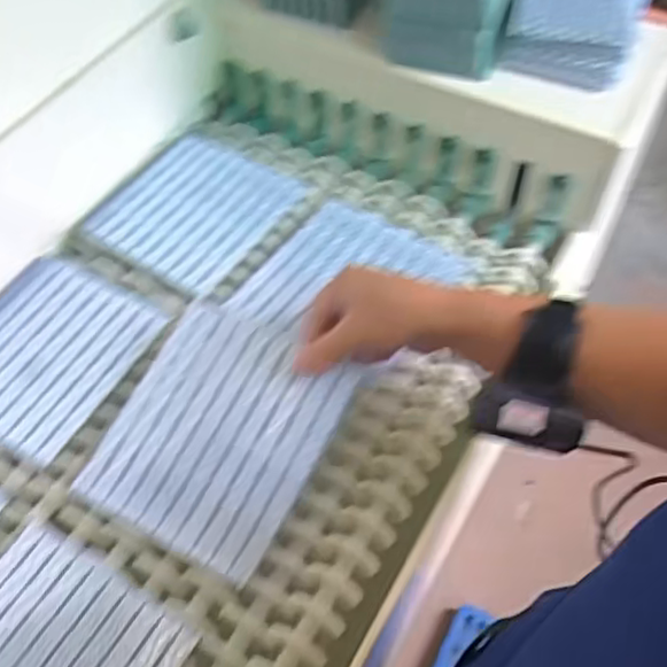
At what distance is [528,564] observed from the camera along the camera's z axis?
1521 mm

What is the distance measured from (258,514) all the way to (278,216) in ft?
1.032

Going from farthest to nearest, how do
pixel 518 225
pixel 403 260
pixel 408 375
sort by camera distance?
pixel 518 225 → pixel 403 260 → pixel 408 375

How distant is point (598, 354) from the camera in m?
0.488

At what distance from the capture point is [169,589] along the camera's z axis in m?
0.512

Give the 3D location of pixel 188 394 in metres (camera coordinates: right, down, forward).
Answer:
(-0.110, 0.046, 0.572)

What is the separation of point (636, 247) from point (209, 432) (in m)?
1.770

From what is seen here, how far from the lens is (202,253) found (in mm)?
686

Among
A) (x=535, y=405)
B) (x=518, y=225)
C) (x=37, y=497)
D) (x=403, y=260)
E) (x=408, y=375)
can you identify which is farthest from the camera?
(x=518, y=225)

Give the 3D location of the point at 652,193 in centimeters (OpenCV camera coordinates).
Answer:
(89.0, -39.2, 218.3)

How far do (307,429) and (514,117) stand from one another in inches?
13.11

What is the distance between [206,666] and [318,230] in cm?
38.7

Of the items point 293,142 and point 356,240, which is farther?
point 293,142

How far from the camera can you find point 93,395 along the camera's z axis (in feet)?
1.950

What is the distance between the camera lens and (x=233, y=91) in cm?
83.6

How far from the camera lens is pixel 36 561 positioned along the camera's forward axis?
1.669 feet

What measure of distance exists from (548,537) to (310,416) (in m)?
1.112

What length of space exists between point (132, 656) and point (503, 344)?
311mm

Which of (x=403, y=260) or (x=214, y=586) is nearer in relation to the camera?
(x=214, y=586)

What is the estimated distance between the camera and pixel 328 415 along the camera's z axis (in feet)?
1.815

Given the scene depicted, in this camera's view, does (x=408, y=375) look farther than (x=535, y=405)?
Yes

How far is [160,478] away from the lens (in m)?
0.542

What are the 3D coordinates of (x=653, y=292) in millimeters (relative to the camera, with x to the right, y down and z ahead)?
(818, -106, 1999)
